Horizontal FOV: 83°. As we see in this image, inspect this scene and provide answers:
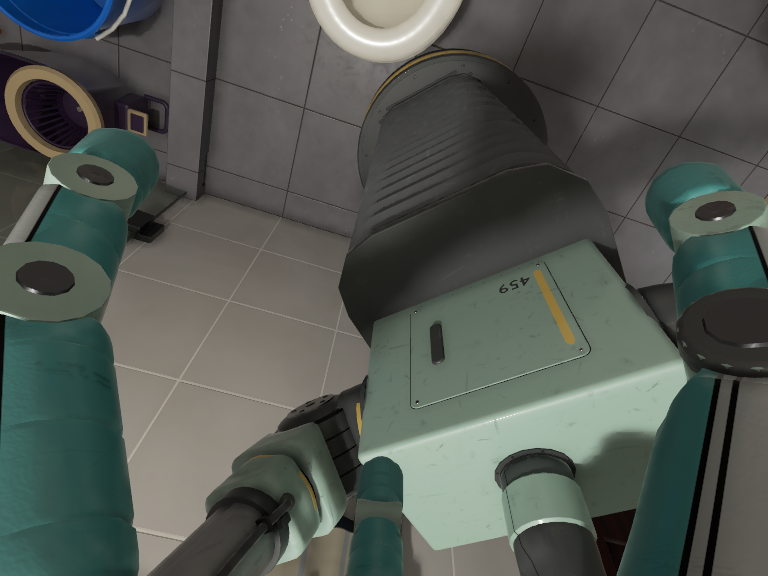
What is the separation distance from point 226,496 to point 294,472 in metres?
0.058

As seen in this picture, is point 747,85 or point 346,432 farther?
point 747,85

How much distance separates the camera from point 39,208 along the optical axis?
7.8 centimetres

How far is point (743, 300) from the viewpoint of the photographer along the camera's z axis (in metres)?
0.067

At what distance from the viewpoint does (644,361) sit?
0.324 metres

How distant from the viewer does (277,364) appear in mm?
1041

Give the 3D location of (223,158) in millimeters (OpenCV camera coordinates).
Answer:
(-570, -460, 1544)

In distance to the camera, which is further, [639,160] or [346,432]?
[639,160]

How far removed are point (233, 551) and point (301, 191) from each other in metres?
1.414

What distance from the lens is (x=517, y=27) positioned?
1.288 m

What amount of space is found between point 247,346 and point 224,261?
1.207 feet

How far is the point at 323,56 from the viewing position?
1355 millimetres

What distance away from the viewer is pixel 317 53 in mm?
1351

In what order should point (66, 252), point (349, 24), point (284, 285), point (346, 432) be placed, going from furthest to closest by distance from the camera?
point (284, 285)
point (349, 24)
point (346, 432)
point (66, 252)

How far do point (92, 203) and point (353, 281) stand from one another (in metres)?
0.440

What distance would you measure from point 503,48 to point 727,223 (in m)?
1.456

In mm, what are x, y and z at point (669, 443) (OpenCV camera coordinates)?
(38, 21, 58)

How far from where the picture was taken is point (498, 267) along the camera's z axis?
0.503 metres

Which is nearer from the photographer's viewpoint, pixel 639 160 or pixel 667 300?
pixel 667 300

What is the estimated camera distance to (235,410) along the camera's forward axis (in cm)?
90.2

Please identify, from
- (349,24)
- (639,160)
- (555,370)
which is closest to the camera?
(555,370)

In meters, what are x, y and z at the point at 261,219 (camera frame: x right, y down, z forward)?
(-0.448, -0.250, 1.590)

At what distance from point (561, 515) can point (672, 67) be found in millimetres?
1506
